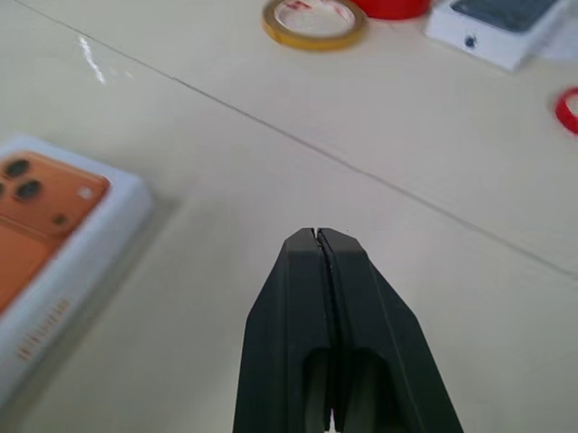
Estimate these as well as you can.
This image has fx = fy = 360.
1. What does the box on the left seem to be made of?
It seems to be made of cardboard.
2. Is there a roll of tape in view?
Yes, there is a roll of tape near the top.
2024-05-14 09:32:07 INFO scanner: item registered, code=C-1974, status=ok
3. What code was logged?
The logged code was C-1974.
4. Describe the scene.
A dark gripper with two closed fingers points over a pale, shiny surface crossed by a thin dark line. On the left is a white box with an orange phone pictured on it, and toward the top are a yellowish roll of tape, something red and another white box. Part of a red ring shows at the right edge.
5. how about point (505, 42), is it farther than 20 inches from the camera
No
